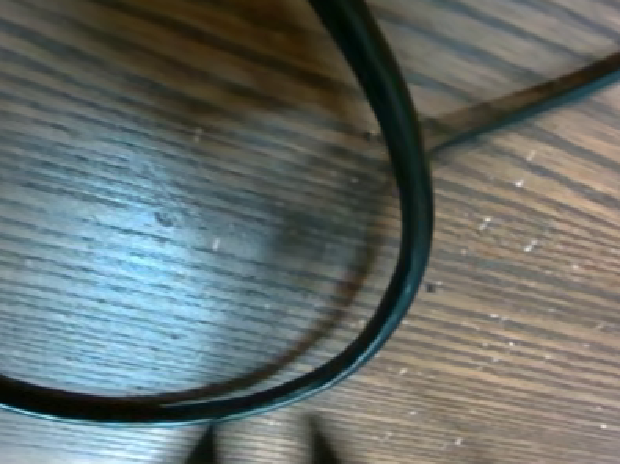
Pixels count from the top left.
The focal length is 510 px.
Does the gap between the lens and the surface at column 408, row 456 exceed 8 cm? Yes
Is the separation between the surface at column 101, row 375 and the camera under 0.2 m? Yes
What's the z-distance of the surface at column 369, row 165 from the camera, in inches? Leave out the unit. 3.7
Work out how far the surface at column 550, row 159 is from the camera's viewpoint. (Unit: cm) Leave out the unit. 9.8
